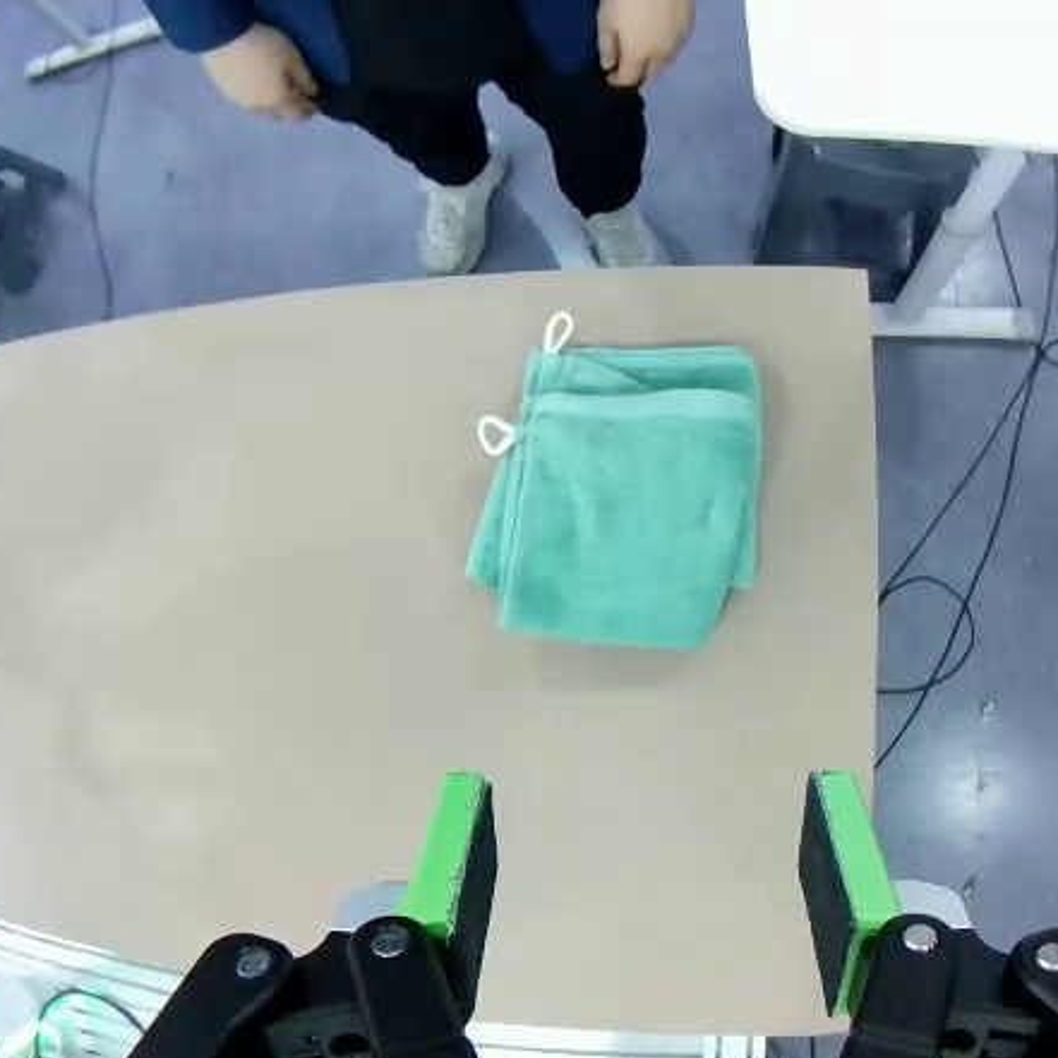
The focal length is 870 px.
If the fingers spread to 110 millimeters, is the light-green terry cloth towel at (615, 538) narrow enough for them? Return JSON. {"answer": false}
camera frame: the location of the light-green terry cloth towel at (615, 538) relative to the small white loop tag at (488, 425), as left/right, up/down, forward/back distances? (Unit: mm) Positive means right and up and forward. Return JSON. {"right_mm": 98, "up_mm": -91, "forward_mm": -62}
